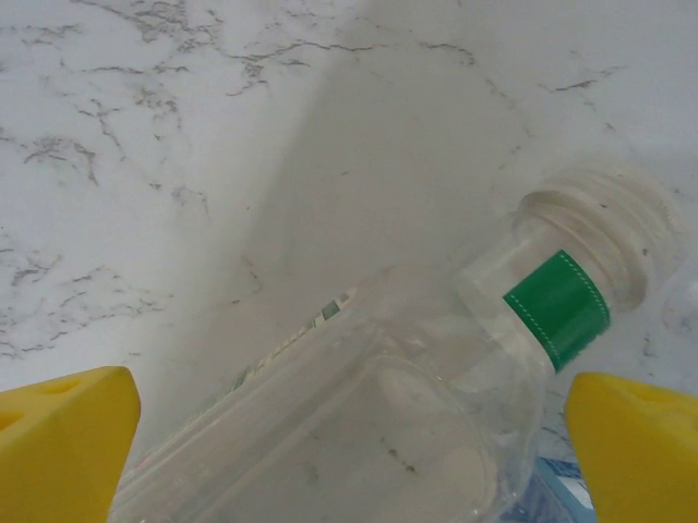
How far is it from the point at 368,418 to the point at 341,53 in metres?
0.112

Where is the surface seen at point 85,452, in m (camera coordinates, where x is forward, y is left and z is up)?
(0.078, 0.049, -0.036)

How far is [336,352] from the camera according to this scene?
0.304ft

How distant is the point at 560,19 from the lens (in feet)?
0.444

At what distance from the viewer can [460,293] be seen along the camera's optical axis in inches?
4.04

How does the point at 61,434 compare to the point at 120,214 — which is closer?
the point at 61,434

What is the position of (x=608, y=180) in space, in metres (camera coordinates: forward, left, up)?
(0.105, -0.065, 0.020)

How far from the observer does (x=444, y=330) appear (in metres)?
0.097

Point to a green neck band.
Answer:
(558, 309)

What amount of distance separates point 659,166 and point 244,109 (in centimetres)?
13.6

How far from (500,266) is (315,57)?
0.293 ft

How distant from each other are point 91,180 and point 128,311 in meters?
0.046

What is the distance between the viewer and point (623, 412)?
0.250 feet

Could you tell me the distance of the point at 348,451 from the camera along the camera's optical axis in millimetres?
85

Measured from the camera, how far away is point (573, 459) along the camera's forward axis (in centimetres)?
14.2

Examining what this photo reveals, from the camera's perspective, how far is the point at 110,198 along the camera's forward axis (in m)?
0.142

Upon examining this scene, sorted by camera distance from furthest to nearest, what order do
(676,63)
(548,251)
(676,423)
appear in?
1. (676,63)
2. (548,251)
3. (676,423)

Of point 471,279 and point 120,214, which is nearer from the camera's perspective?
point 471,279
